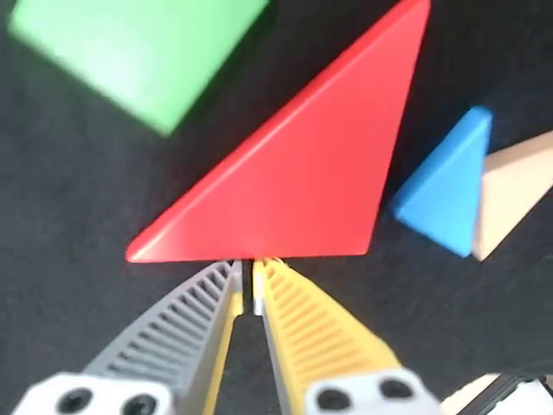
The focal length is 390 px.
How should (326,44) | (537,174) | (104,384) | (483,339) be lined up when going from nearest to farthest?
1. (104,384)
2. (326,44)
3. (537,174)
4. (483,339)

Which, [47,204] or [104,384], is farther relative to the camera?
[47,204]

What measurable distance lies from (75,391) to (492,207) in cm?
12.1

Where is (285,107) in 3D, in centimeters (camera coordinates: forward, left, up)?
(9.8, -0.5, 2.4)

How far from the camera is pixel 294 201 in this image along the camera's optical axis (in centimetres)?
10.7

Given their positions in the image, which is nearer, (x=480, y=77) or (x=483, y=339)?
(x=480, y=77)

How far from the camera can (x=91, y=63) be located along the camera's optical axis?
3.12 inches

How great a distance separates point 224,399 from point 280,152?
0.11 m

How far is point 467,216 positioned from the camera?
0.393 ft

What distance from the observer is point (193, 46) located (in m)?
0.08

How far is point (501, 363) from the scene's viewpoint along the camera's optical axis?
0.18 meters

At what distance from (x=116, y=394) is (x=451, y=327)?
0.449ft

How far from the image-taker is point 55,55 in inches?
3.04

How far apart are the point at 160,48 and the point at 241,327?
9.5 cm

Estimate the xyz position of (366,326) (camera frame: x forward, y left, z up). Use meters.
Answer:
(0.151, -0.038, -0.048)

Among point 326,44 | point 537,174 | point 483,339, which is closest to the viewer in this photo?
point 326,44

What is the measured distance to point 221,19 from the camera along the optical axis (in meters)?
0.08

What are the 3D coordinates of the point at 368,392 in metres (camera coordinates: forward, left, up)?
(0.072, -0.018, -0.034)

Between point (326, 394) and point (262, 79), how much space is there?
0.07 metres

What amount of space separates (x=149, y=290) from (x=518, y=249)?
12.9cm

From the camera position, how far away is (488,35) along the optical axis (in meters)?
0.10

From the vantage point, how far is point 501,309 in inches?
6.28

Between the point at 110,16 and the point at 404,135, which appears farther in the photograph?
the point at 404,135
